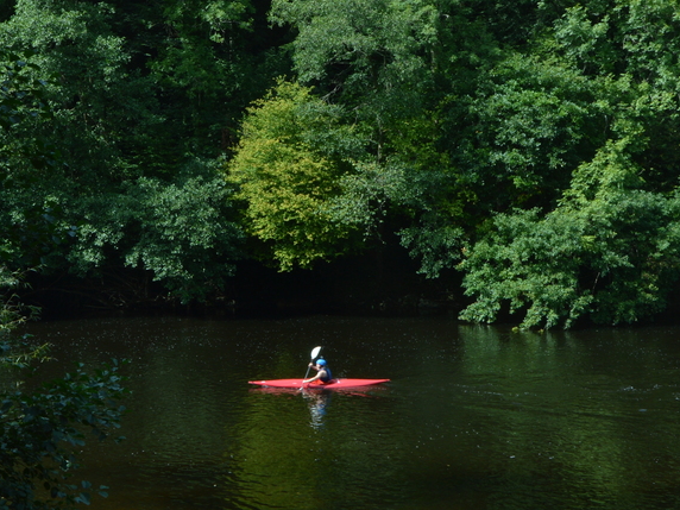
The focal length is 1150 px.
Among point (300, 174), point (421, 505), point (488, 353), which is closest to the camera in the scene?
point (421, 505)

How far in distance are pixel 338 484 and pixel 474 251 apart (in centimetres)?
1446

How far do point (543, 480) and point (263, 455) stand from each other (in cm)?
337

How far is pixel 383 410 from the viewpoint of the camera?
16.7 m

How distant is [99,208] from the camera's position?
85.7 feet

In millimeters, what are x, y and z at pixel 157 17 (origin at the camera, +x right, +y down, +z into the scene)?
(-4579, -5963, 28462)

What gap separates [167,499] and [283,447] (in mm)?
2578

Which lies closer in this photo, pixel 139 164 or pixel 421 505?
pixel 421 505

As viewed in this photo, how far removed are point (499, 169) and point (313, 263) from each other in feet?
17.3

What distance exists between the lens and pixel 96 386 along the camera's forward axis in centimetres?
665

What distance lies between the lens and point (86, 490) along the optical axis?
21.8 feet

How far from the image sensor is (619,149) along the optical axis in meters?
25.9

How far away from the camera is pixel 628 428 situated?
1539 centimetres

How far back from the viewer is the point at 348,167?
2742cm

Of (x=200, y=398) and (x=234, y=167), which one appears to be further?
(x=234, y=167)

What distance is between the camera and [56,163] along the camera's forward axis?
21.5 feet

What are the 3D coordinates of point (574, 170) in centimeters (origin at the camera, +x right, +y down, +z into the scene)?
(551, -199, 2711)

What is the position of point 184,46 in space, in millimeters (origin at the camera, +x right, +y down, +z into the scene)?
(-3803, -5097, 27854)

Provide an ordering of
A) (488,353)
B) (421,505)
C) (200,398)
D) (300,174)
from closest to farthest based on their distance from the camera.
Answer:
(421,505) < (200,398) < (488,353) < (300,174)

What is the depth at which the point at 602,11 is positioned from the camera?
88.1ft

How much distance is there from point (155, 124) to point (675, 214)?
1231 cm

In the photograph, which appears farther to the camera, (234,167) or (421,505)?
(234,167)

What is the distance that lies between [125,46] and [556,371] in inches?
571
